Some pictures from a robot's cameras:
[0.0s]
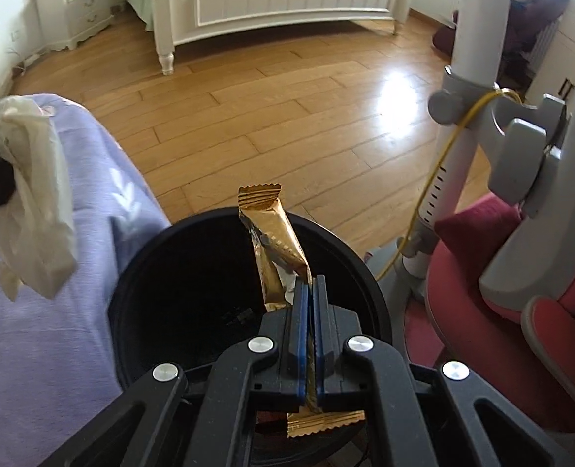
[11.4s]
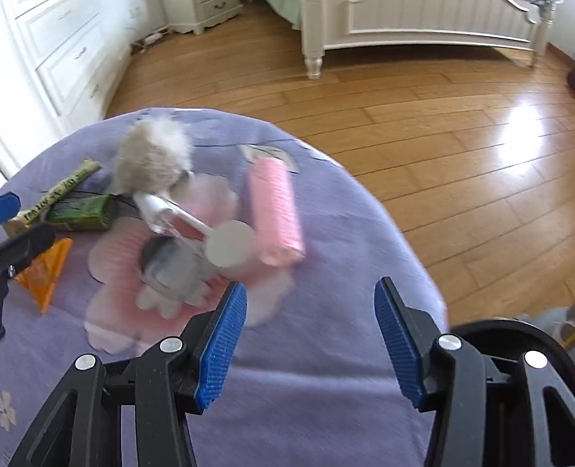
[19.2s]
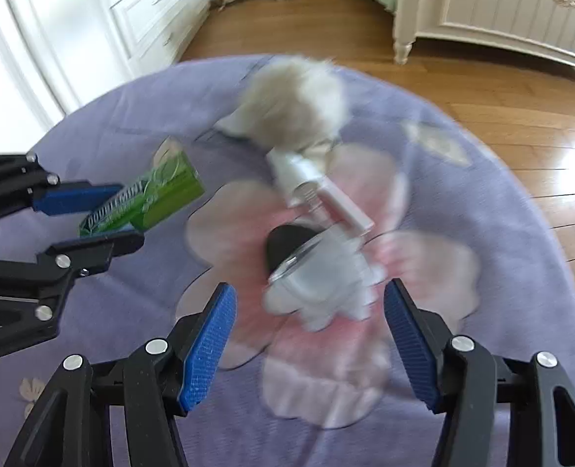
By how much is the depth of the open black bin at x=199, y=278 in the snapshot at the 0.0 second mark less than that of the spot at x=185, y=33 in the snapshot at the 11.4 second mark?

1.637 metres

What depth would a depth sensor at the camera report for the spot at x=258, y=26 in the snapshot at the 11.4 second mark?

about 1.885 metres

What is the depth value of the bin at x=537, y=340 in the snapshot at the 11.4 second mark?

about 0.227 metres

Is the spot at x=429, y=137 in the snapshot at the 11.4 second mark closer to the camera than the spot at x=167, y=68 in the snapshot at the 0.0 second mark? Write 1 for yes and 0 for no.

1

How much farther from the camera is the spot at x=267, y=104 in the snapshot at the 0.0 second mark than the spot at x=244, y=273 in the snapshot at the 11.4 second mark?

0.999 metres

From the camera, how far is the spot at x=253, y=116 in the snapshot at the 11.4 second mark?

about 1.193 metres

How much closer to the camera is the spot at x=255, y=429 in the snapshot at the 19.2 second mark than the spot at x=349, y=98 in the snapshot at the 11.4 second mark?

1.094 metres

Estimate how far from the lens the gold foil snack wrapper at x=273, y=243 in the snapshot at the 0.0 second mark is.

about 0.125 metres

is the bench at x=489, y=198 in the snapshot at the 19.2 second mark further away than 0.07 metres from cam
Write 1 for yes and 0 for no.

1

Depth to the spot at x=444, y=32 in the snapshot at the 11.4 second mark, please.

about 1.242 metres

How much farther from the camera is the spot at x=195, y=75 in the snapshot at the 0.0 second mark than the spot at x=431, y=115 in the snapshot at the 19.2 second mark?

1.117 metres

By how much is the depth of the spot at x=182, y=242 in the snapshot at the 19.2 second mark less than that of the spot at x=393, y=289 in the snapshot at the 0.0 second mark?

0.453 metres

